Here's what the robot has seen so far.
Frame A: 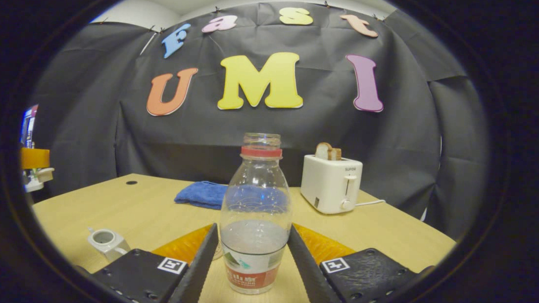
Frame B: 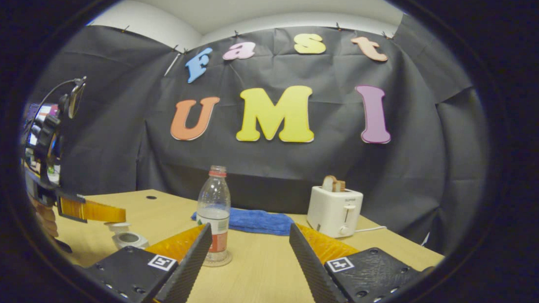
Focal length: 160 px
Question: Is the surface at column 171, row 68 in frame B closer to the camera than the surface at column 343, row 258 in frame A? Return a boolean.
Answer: false

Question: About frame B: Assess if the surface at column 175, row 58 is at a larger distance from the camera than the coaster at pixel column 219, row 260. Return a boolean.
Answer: true

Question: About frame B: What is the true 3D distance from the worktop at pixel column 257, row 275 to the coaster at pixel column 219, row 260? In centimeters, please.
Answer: ~8.9 centimetres

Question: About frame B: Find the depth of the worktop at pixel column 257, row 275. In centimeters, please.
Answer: ~21.6 centimetres

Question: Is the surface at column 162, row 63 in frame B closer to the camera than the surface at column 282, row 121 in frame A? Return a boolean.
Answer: false

